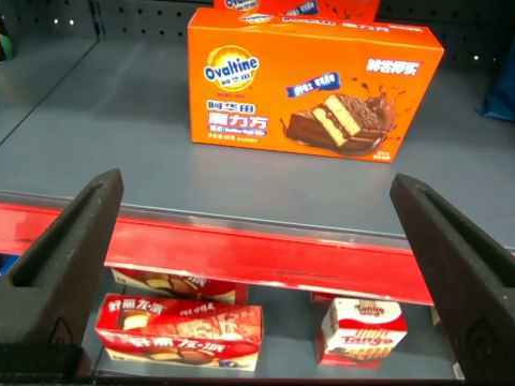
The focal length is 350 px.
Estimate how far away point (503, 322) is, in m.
0.072
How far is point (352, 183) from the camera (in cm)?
28.8
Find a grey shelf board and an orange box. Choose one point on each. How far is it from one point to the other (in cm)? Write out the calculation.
Grey shelf board: pixel (111, 119), depth ≈ 34.4 cm
Orange box: pixel (308, 85), depth ≈ 27.1 cm
Difference in the image plane ≈ 17.8 cm
Depth difference = 34.4 − 27.1 = 7.3 cm
Straight-line distance = √(difference in the image plane² + depth difference²) = √(17.8² + 7.3²) = 19.2 cm
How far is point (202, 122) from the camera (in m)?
0.305
